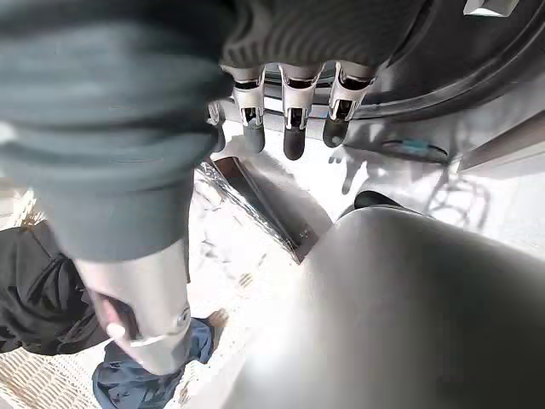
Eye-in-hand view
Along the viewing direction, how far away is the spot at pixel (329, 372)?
about 8.2 centimetres
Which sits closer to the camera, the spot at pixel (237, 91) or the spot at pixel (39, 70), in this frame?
the spot at pixel (39, 70)
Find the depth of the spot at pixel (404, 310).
about 8.6 centimetres
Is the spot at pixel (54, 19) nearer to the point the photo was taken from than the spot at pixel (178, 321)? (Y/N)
Y
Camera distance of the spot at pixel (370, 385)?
about 7.3 centimetres
